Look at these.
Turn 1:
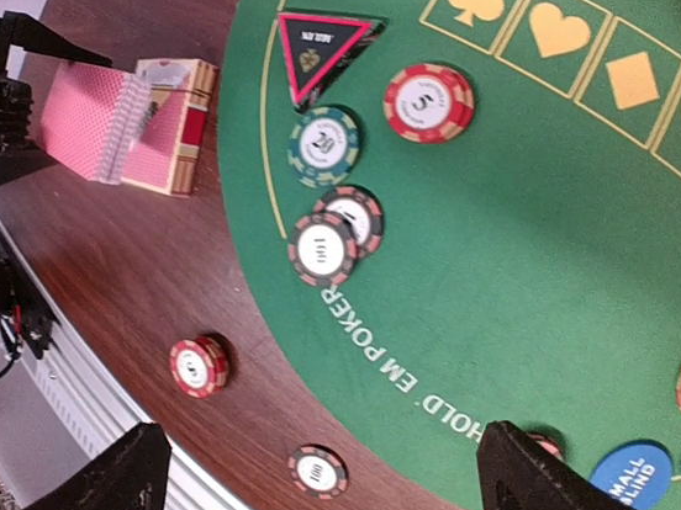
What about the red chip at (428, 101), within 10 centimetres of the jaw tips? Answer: no
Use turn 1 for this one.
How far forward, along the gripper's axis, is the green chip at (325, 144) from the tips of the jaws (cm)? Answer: around 15.7 centimetres
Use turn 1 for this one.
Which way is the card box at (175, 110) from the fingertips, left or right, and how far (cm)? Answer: 9.4 centimetres to the left
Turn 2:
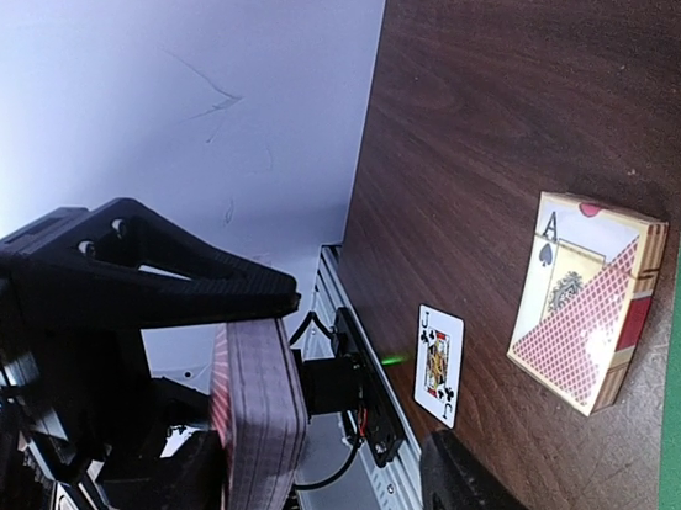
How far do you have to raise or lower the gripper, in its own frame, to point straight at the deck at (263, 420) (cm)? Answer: 1.8 centimetres up
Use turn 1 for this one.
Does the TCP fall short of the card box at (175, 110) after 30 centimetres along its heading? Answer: no
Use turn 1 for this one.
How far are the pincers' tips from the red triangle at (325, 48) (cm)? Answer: around 19.6 centimetres
